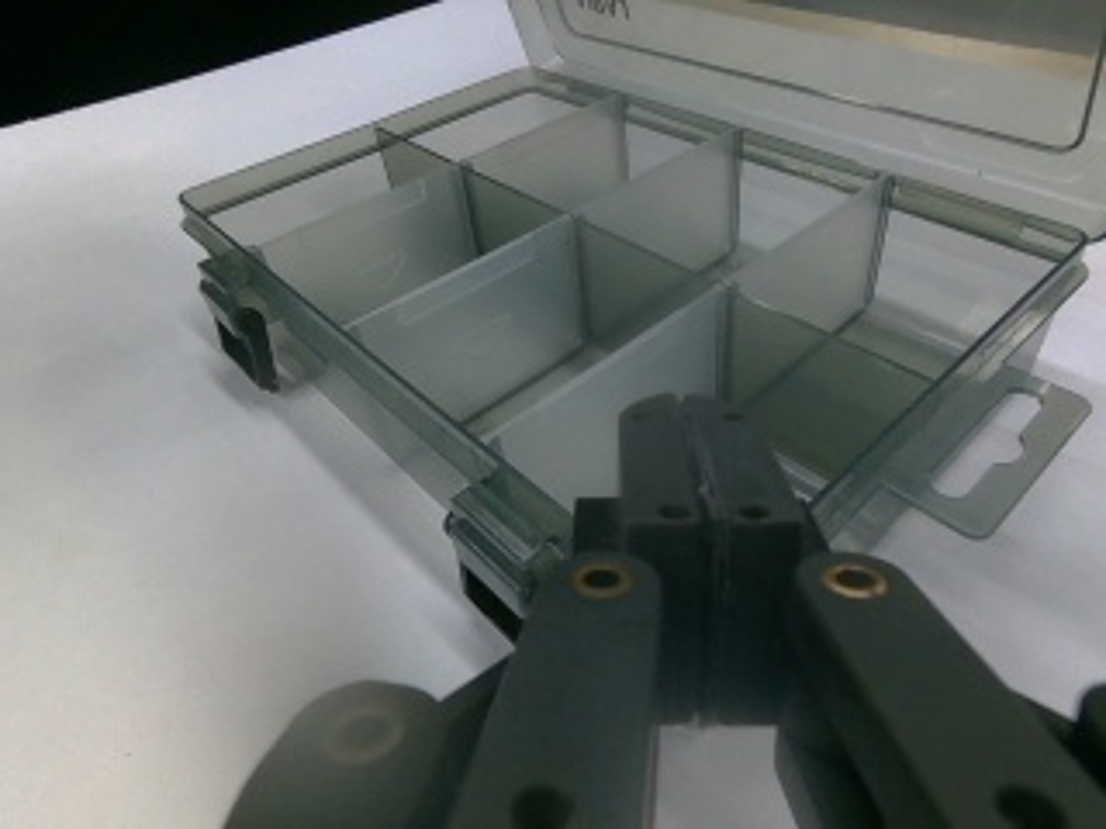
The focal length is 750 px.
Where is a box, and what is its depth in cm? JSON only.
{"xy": [765, 208], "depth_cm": 22.3}
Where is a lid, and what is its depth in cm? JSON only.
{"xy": [993, 98], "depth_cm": 15.6}
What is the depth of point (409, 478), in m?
0.179
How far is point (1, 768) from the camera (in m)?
0.133
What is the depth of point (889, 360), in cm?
13.6
